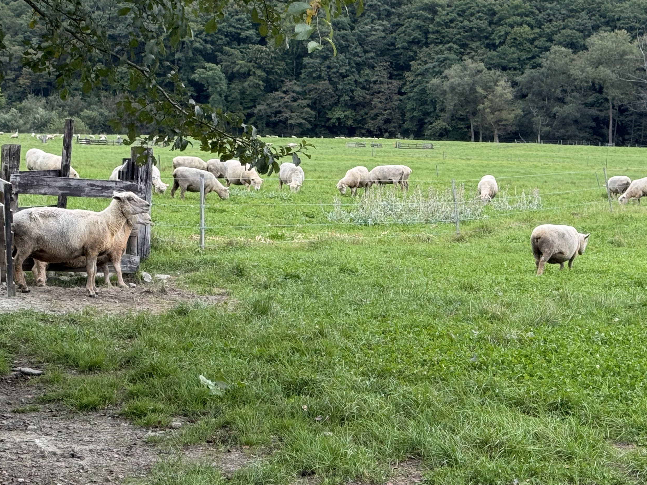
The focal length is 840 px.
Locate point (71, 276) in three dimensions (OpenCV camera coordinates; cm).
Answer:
(-409, 55, 1424)

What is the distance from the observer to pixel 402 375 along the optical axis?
866cm

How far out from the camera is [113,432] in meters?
7.55

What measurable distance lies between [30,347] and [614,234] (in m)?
15.6

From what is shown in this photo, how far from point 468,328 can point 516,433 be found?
3743mm

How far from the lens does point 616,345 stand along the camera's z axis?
9.77m

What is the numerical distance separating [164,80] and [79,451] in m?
3.79

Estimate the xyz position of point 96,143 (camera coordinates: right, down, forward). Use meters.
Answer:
(-14.75, -6.49, 56.22)

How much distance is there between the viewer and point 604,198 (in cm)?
3075

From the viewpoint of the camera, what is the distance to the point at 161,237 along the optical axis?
59.3 feet

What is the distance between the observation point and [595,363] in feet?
29.4

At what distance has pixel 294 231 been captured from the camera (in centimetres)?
2168

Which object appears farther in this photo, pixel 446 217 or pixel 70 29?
pixel 446 217

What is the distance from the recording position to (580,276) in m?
15.2

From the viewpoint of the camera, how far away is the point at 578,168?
45.8m

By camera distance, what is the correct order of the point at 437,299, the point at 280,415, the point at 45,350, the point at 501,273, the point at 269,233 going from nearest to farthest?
the point at 280,415
the point at 45,350
the point at 437,299
the point at 501,273
the point at 269,233

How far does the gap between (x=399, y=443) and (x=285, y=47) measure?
3317 millimetres

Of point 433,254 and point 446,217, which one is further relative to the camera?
point 446,217

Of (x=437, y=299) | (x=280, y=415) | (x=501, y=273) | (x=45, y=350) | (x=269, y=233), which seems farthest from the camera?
(x=269, y=233)

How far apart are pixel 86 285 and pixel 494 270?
7231 millimetres

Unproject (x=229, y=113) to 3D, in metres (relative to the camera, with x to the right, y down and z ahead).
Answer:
(-0.92, -1.27, 8.31)

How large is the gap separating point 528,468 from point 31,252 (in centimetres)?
874

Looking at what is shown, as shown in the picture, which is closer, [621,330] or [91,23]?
[91,23]
